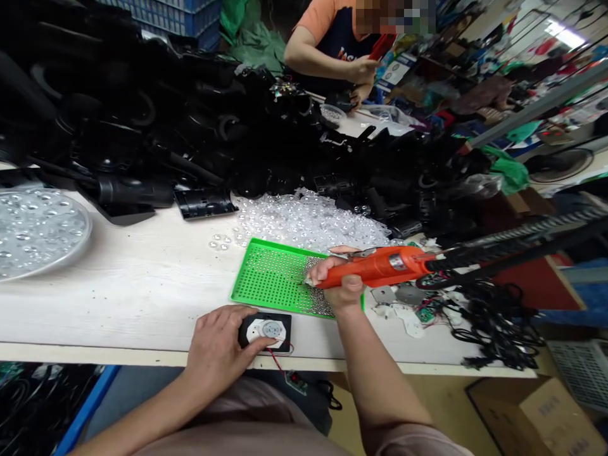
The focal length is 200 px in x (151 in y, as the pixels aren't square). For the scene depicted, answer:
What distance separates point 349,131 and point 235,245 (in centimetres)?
78.3

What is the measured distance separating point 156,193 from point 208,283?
0.230 meters

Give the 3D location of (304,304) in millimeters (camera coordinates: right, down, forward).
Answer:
(-1, 185, 368)

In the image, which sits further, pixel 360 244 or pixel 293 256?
pixel 360 244

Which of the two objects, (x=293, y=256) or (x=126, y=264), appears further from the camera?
(x=293, y=256)

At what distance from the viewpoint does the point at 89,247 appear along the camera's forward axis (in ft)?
0.894

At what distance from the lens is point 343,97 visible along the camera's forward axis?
0.831 m

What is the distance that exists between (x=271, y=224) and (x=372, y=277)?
264 mm

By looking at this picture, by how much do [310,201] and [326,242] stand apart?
0.400 feet

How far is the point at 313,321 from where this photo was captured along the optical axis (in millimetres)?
357

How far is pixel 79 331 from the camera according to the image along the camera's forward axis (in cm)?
22.3

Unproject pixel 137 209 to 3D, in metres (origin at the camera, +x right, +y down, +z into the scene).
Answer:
(-0.290, -0.043, 0.311)

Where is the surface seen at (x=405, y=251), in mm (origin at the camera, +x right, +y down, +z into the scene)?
(89, 28, 197)

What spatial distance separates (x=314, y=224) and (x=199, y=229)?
0.760 feet

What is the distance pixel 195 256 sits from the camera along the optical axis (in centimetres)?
34.2

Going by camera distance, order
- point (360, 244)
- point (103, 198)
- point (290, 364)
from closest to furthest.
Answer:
point (103, 198)
point (290, 364)
point (360, 244)

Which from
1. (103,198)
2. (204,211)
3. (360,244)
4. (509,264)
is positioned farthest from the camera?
(509,264)

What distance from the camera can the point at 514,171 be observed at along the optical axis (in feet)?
3.636

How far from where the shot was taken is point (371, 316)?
435 millimetres

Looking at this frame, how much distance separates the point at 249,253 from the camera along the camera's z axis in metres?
0.377

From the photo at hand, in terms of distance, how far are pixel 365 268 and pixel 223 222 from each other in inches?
11.66

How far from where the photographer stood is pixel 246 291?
337mm
